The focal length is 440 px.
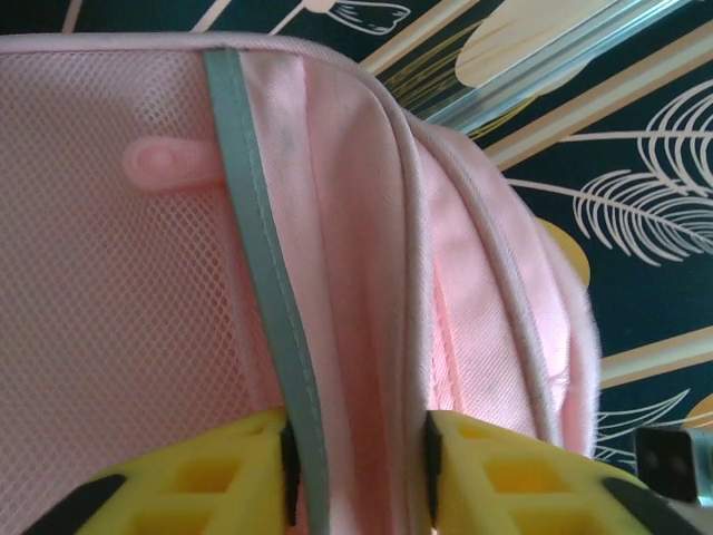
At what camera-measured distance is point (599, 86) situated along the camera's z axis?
59.4cm

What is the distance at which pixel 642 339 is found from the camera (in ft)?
1.986

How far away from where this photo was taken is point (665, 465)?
267mm

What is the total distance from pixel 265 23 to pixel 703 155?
1.833ft

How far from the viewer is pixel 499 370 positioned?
0.390 ft

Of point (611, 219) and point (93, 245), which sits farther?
point (611, 219)

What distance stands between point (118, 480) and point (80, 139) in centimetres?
8.3

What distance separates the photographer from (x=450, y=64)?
20.51 inches

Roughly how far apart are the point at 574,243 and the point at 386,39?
0.402 meters

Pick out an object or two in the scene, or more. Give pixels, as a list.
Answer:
- mesh side pocket (113, 280)

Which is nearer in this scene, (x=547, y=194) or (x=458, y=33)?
(x=458, y=33)

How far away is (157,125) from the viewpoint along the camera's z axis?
107 millimetres

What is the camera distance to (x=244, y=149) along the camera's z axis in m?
0.097

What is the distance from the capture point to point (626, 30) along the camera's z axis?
568 millimetres

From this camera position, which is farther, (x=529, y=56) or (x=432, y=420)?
(x=529, y=56)

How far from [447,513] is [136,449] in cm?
7.0

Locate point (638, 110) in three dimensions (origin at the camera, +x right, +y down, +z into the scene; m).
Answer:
(0.377, -0.211, 0.578)

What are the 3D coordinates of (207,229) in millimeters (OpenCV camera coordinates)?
(-35, -10, 106)
